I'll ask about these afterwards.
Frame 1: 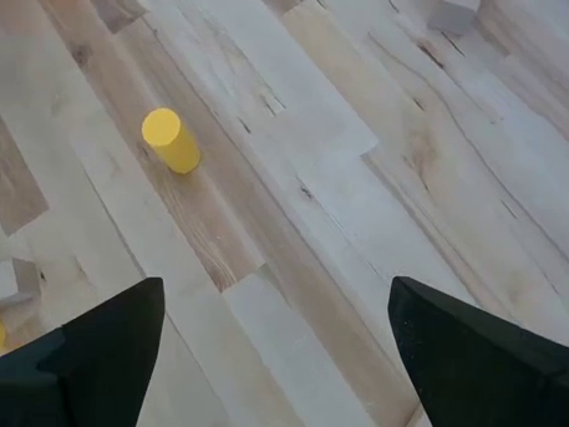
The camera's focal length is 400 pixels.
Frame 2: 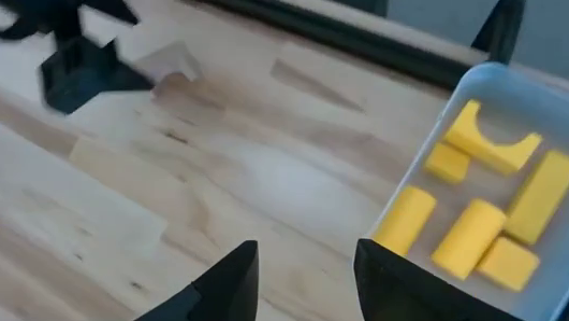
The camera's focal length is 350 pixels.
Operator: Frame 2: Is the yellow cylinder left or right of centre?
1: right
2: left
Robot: 1
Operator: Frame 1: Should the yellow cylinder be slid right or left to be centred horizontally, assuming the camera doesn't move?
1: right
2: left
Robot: 1
